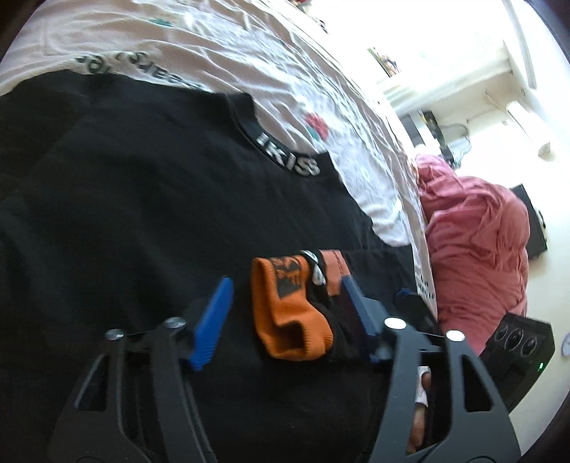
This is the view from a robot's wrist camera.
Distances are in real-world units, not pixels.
Operator: how far between point (267, 63) and point (157, 167)
Tell me briefly.
Robot: I get 282 mm.
Operator: how far between point (208, 288) and point (146, 92)
Tell me briefly.
Robot: I get 157 mm.
Operator: how far between point (320, 100) and point (390, 93)
Tell me briefly.
Robot: I get 2621 mm.
